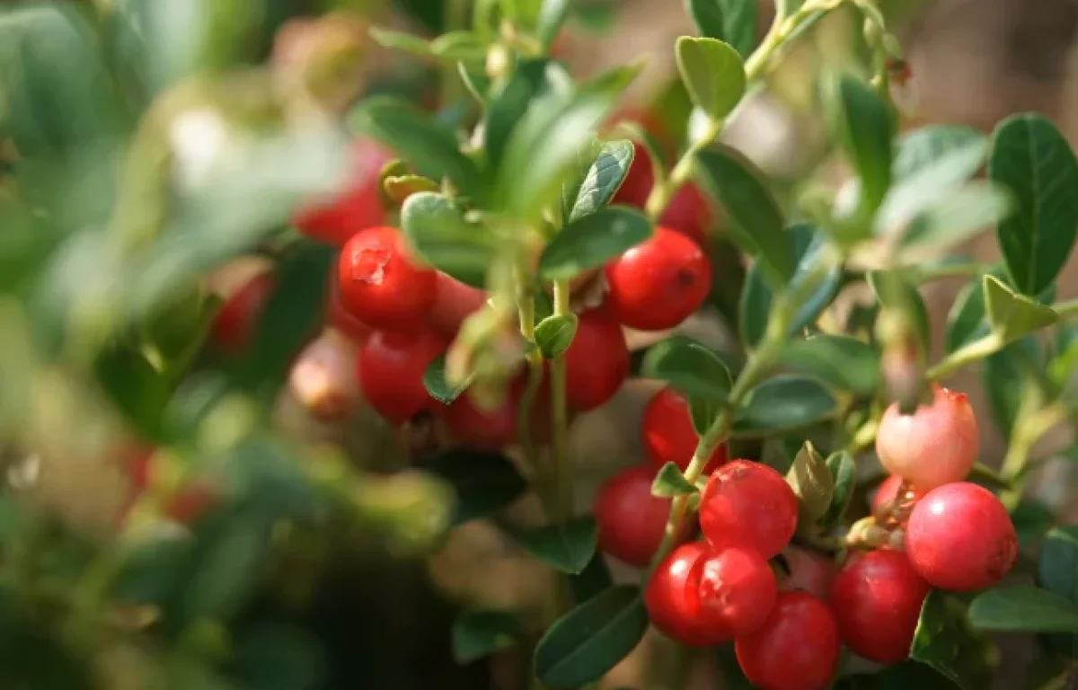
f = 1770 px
Tell me how far into the scene the green leaf at pixel (863, 137) sits, measured from the camera. Tell me briefly.
=> Maybe 13.3 centimetres.
Distance of the ripe red cranberry at pixel (960, 538) from the lens? Tell me briefly.
=> Roughly 13.6 centimetres from the viewpoint.
So how far is the ripe red cranberry at pixel (960, 538) from the green leaf at pixel (863, 137)? Tell me briefly.
=> About 3.2 centimetres, straight-line.
